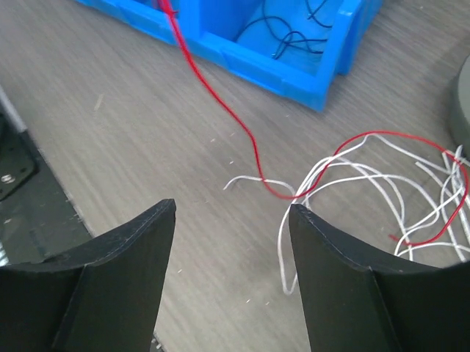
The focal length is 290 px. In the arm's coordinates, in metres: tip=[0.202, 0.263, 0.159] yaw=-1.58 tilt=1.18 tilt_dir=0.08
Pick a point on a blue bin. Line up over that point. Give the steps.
Blue bin: pixel (288, 47)
Going straight down, the gripper lands at: (265, 235)
Gap right in the image ~ 0.033 m
Gap up in the image ~ 0.207 m
Image right, in the arm's axes = (cos(yaw), sin(yaw)) = (cos(-1.58), sin(-1.58)) = (-0.009, -1.000)
Image up, in the arm's axes = (-sin(yaw), cos(yaw)) = (1.000, -0.009)
Move = gap right * image right + gap up * image up = 0.033 * (-0.009, -1.000) + 0.207 * (1.000, -0.009) = (0.207, -0.035) m
Goal = tip + move = (0.202, 0.263) + (0.207, -0.035) = (0.409, 0.228) m
Length of the move = sqrt(0.207**2 + (-0.035)**2) = 0.210 m
Already lined up (within 0.02 m)? 0.210 >= 0.02, so no
